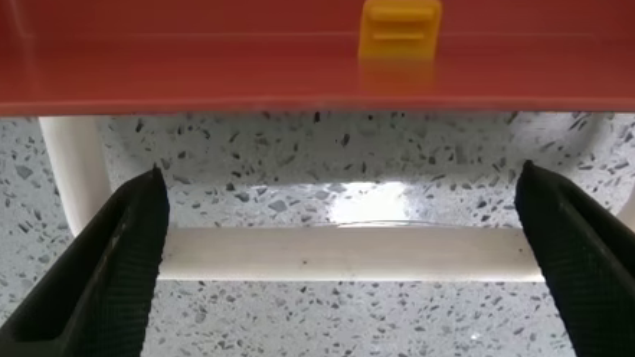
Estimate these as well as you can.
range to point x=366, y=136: 14.1 centimeters
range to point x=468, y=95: 7.8 centimeters
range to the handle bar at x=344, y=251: 12.0 centimeters
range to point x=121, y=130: 13.9 centimeters
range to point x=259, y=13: 12.4 centimeters
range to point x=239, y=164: 14.4 centimeters
